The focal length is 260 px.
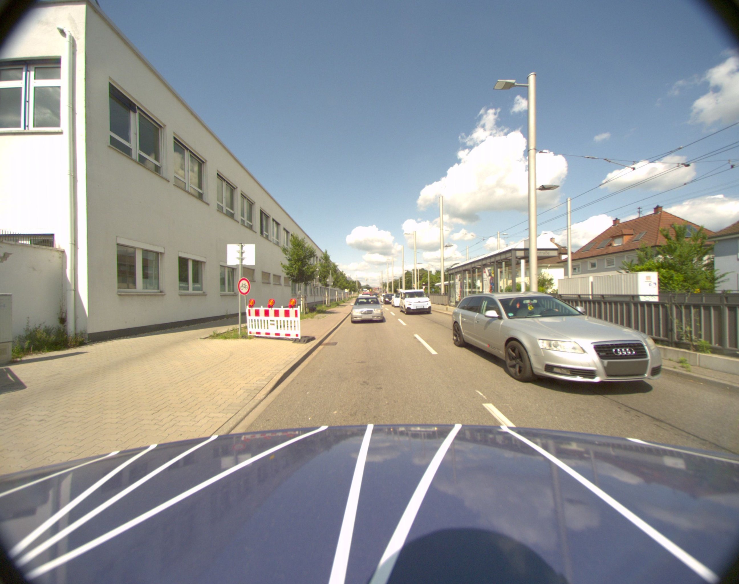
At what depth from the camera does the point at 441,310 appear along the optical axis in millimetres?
19694

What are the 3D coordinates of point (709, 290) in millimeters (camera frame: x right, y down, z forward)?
(29343, -414, 22488)

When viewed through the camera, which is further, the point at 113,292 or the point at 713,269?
the point at 713,269

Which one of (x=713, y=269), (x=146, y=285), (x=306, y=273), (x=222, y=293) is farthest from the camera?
(x=713, y=269)

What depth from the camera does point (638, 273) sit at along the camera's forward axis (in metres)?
25.3

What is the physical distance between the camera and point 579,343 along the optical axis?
4.10 m

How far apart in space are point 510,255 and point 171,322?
553 inches

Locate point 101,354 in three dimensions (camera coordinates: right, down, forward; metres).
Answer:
(-7.12, 1.56, 6.86)

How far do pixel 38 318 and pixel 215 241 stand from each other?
26.1ft

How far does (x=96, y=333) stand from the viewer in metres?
7.75

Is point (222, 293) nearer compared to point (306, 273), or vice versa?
point (222, 293)

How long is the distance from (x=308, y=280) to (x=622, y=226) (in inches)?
1750

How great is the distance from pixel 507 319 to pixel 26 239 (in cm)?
1336

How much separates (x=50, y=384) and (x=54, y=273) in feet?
15.3

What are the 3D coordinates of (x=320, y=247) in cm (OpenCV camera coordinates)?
(-916, -845, 4682)

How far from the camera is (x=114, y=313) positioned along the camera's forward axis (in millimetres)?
8292

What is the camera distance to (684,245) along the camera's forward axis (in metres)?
23.3

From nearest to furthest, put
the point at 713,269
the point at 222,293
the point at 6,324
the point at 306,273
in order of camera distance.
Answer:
1. the point at 6,324
2. the point at 222,293
3. the point at 306,273
4. the point at 713,269

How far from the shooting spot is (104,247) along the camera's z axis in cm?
800

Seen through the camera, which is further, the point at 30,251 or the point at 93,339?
the point at 93,339

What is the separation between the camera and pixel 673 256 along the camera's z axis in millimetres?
23161

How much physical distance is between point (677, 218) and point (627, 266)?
43.0 feet

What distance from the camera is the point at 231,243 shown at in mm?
15713
